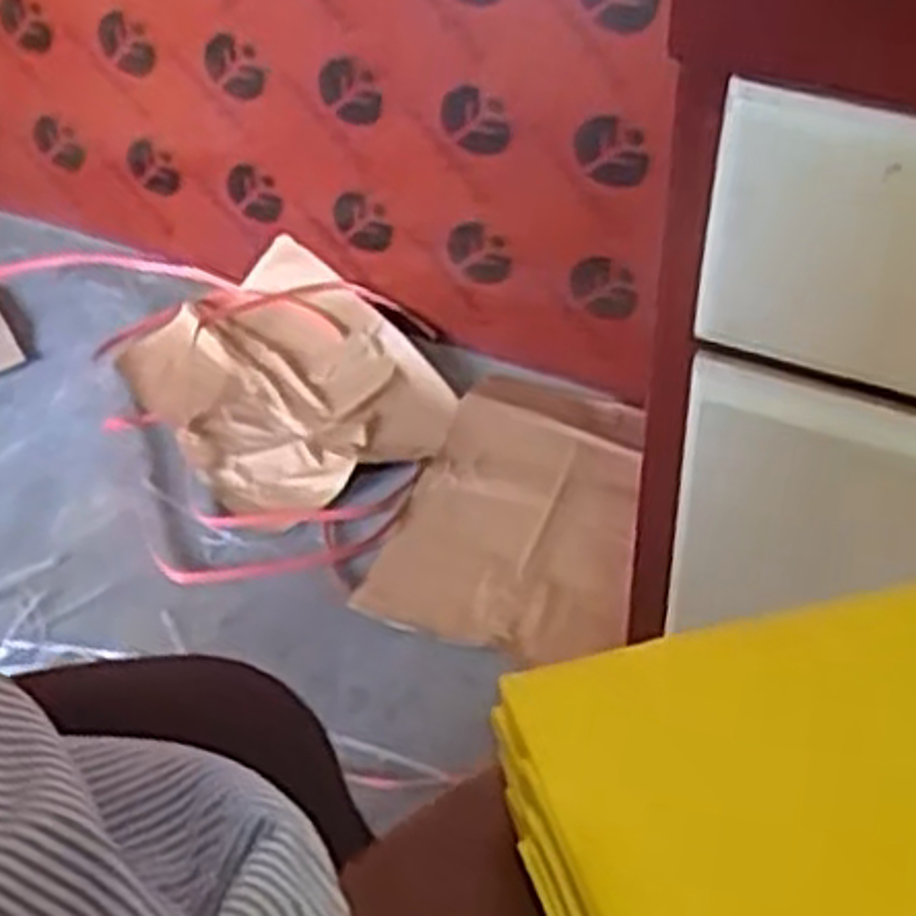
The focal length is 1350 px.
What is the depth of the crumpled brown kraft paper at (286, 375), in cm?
137.6
